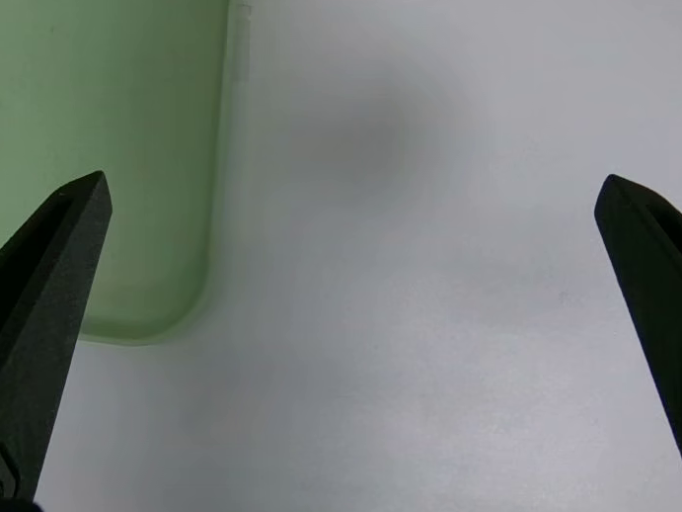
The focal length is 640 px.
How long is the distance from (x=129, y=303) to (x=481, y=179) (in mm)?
151

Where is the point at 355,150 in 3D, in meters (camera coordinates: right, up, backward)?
(0.005, 0.042, -0.255)

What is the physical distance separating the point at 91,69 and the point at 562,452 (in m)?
0.24

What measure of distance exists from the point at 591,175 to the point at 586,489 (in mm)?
122

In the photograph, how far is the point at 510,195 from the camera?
0.25 m

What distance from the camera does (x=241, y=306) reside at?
26.1 centimetres

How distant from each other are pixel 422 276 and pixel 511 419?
0.07m

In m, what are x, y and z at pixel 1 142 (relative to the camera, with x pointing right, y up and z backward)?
(-0.144, 0.048, -0.259)

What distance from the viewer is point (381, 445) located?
26.3 centimetres

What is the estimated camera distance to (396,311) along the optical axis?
0.26m

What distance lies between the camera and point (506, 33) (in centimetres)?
24.9

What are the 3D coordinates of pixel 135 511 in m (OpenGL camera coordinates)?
(-0.088, -0.108, -0.271)

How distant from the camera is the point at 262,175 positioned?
0.26m

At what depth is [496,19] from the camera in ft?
0.82

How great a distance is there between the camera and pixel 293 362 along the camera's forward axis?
26.2cm

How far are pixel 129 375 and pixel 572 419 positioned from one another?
179mm

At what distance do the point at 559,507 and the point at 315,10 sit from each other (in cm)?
21.8

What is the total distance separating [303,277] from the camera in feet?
0.85
